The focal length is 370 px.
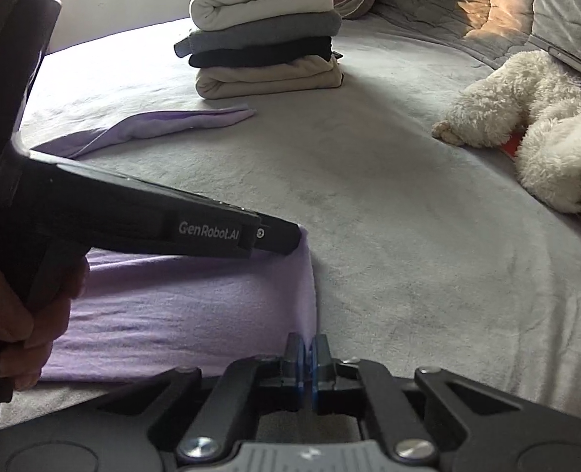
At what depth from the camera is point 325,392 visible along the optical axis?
93 mm

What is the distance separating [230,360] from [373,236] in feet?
0.409

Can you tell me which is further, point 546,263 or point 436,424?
point 546,263

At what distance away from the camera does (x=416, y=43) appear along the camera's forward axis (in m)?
0.636

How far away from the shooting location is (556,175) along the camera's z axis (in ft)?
0.767

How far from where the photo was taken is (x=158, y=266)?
0.197 meters

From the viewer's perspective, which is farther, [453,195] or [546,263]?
[453,195]

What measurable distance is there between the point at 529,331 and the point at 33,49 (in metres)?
0.244

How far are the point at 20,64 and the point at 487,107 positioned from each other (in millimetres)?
358

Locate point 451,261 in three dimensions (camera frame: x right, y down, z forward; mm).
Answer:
(99, 15, 210)

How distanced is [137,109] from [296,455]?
51.3cm

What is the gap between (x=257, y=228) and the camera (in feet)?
0.488

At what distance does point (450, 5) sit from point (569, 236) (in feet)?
2.397

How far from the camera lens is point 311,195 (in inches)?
10.77

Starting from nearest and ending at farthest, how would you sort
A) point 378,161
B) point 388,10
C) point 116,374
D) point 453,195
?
point 116,374 < point 453,195 < point 378,161 < point 388,10

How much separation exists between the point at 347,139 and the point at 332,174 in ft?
0.229

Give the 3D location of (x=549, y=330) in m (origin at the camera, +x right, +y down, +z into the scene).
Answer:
(0.142, 0.051, 0.161)

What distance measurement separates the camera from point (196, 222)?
0.124 meters

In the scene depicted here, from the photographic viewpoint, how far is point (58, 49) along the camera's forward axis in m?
2.131

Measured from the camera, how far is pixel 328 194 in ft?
0.893

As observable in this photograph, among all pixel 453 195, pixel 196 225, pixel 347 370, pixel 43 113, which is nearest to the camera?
pixel 347 370

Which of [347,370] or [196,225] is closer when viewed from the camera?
[347,370]

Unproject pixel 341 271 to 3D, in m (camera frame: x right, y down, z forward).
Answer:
(0.029, 0.020, 0.210)
